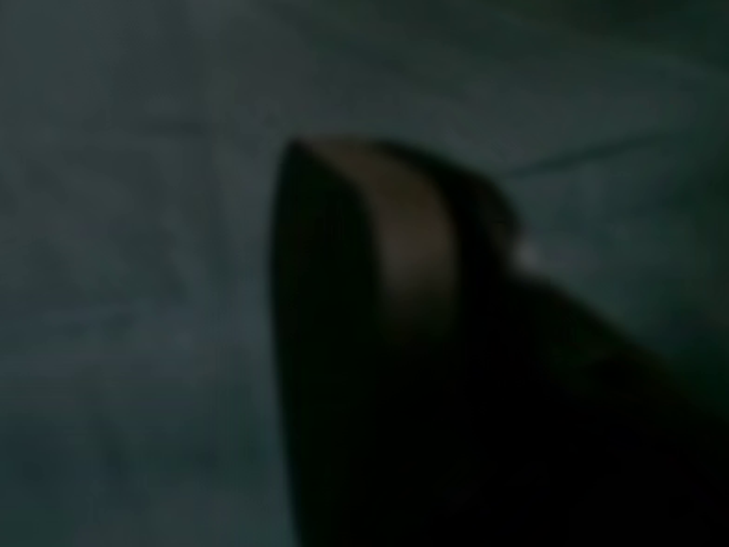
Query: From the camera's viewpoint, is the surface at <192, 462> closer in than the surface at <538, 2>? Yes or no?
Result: yes
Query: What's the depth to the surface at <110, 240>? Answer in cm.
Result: About 21 cm from the camera.
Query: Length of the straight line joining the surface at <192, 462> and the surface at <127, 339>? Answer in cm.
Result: Looks like 3 cm.
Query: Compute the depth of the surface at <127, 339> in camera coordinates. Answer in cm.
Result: About 21 cm.
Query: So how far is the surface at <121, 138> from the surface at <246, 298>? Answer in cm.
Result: About 5 cm apart.
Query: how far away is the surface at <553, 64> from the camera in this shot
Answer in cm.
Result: It's roughly 23 cm from the lens.
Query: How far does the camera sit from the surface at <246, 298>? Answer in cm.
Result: About 21 cm from the camera.
